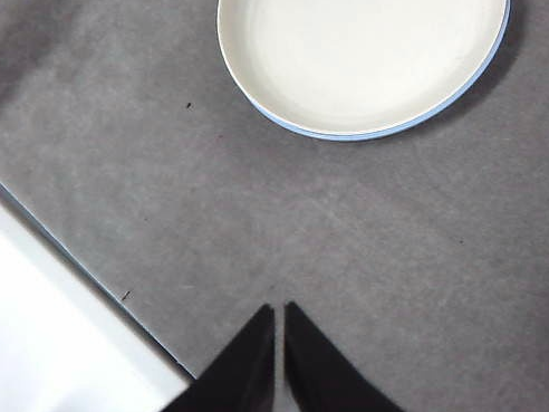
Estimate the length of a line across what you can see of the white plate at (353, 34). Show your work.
Real size ≈ 20.1 cm
Edge pixels: (219, 36), (501, 36)
Apparent size = 501 - 219 = 282 px
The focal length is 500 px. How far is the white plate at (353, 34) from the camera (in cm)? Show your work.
Depth = focal length · real size / apparent size = 500 · 20.1 / 282 = 35.6 cm
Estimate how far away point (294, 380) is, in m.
0.100
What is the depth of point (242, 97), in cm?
39.9
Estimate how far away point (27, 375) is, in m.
0.376
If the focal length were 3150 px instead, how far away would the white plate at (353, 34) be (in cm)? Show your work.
Depth = focal length · real size / apparent size = 3150 · 20.1 / 282 = 224.5 cm
